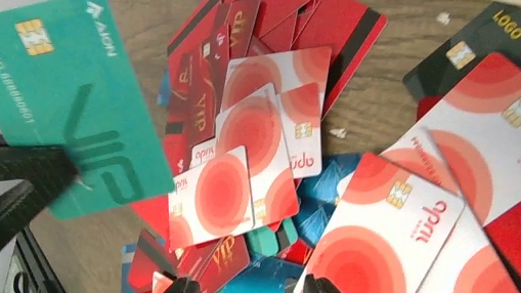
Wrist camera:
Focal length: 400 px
Answer false or true: the red credit card at (343, 24) is to the left of the teal card at (47, 66).
False
Should a gripper that must stay clear of the teal card at (47, 66) avoid moving right from the red credit card at (343, 24), as seen by the camera?
No
Would the red credit card at (343, 24) lead if the red credit card at (343, 24) and the teal card at (47, 66) got reeled in toward the camera together?
No
